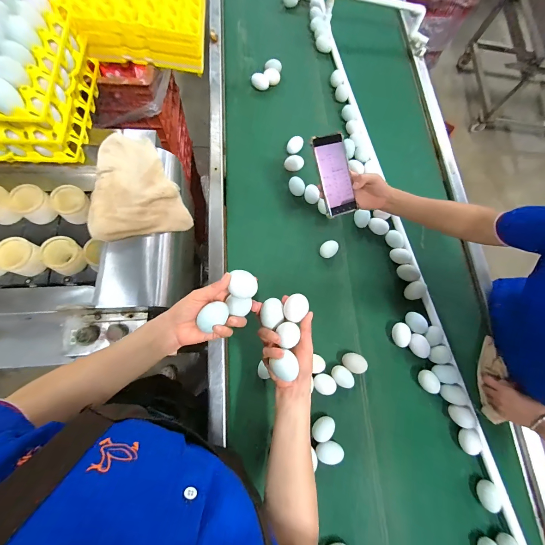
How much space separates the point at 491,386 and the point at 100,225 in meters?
0.913

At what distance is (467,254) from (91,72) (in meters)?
1.115

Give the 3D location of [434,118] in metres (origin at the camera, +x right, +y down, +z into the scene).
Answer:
(0.593, -0.564, 0.964)

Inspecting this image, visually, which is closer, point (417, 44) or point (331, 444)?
point (331, 444)

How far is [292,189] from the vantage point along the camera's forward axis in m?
0.749

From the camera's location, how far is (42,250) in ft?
1.549

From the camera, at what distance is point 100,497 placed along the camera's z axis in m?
0.180

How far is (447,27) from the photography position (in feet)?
6.334

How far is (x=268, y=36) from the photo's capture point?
97.5 centimetres

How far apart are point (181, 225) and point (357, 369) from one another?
0.507 m

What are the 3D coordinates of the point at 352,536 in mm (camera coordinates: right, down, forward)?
(165, 543, 541)

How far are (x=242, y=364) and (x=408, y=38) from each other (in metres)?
1.395

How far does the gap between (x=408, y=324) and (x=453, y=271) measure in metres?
0.287

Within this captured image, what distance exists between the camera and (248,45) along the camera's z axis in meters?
0.942

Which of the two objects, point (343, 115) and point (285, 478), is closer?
point (285, 478)

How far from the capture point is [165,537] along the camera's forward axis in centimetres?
18.0

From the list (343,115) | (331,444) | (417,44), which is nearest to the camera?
(331,444)

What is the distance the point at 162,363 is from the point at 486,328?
1298 mm

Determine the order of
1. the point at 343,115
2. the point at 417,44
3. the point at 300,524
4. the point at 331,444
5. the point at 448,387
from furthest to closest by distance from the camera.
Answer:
1. the point at 417,44
2. the point at 343,115
3. the point at 448,387
4. the point at 331,444
5. the point at 300,524

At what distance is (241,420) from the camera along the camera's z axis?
57.9 centimetres

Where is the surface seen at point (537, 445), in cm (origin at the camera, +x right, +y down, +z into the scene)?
(63.7, 41.5, 63.3)

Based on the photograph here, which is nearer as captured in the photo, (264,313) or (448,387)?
(264,313)

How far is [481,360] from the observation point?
707 mm
